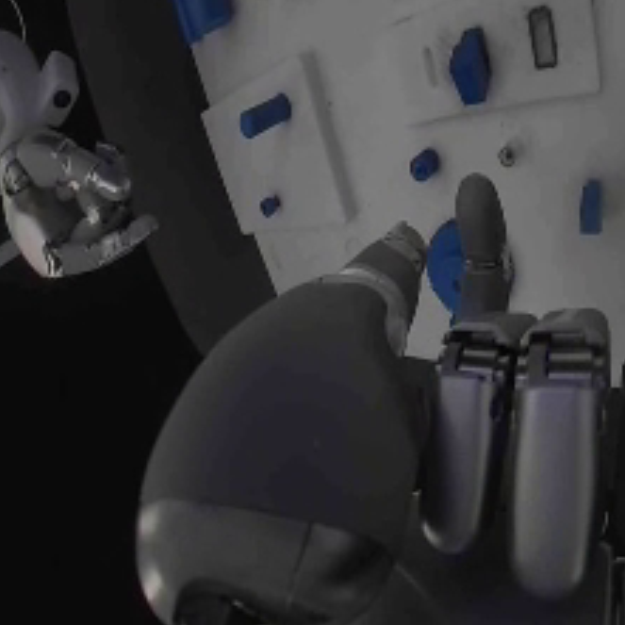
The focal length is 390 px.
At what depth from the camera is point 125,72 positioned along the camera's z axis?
0.452 m

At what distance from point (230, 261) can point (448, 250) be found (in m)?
0.299

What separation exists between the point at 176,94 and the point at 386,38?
28.2 centimetres

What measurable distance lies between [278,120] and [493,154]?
0.148 metres

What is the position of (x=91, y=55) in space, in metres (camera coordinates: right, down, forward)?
(-0.359, -0.301, 0.508)

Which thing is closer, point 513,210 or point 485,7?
point 485,7

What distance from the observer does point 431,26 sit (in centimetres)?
17.3

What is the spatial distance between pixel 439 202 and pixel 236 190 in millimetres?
199

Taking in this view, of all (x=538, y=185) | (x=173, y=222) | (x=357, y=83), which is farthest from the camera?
(x=173, y=222)

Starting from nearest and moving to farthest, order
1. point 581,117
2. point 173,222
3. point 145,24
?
1. point 581,117
2. point 145,24
3. point 173,222

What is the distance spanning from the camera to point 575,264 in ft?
0.603

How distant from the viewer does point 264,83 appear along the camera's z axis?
10.60 inches

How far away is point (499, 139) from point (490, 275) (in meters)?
0.105

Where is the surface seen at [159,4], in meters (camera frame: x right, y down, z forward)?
(-0.173, -0.247, 0.343)

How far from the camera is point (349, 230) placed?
29.6 cm

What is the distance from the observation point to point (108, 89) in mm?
509

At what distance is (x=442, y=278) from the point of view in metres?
0.233

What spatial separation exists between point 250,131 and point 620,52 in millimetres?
221

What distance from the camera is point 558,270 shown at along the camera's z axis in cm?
19.3

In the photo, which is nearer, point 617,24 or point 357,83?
point 617,24

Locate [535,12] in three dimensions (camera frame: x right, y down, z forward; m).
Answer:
(0.097, -0.112, 0.133)

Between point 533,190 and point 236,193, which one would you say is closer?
point 533,190

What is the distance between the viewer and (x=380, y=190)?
0.258 metres
